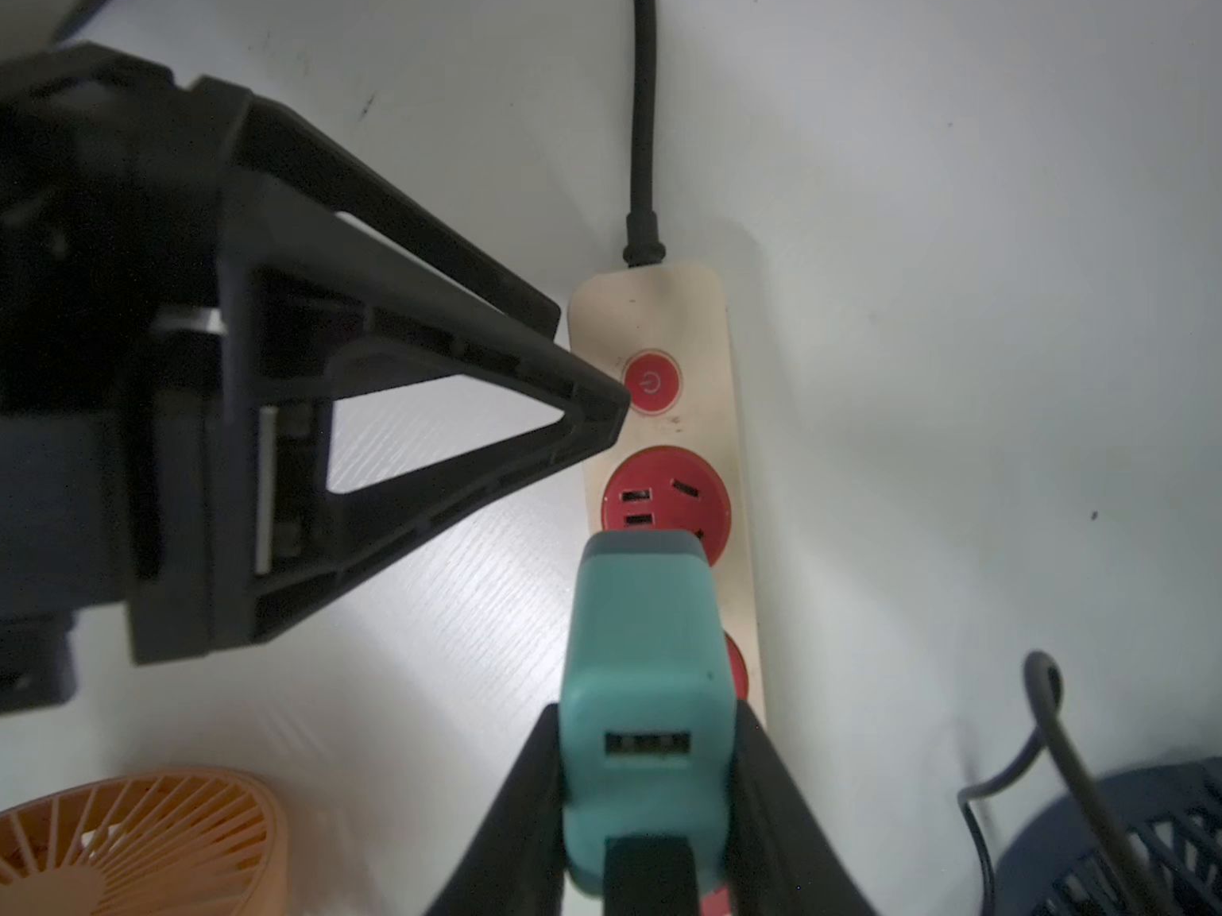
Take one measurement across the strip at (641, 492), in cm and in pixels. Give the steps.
Physical span ≈ 4.7 cm
Opposite edges: (586, 498), (742, 482)
Span in pixels = sqrt((742 - 586)^2 + (498 - 482)^2) = 157 px
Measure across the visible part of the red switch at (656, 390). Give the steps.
Physical span ≈ 1.7 cm
Opposite edges: (643, 353), (664, 411)
Span in pixels = sqrt((664 - 643)^2 + (411 - 353)^2) = 62 px
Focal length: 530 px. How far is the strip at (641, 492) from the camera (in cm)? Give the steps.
Depth = focal length * physical span / span in pixels = 530 * 4.7 / 157 = 15.9 cm
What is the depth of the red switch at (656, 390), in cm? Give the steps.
Depth = focal length * physical span / span in pixels = 530 * 1.7 / 62 = 14.5 cm
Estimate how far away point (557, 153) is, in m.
0.182
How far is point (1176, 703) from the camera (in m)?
0.159
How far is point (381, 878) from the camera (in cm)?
20.1
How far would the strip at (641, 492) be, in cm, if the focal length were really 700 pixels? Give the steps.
Depth = focal length * physical span / span in pixels = 700 * 4.7 / 157 = 21.0 cm
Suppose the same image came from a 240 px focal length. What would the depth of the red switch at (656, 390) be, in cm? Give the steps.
Depth = focal length * physical span / span in pixels = 240 * 1.7 / 62 = 6.6 cm
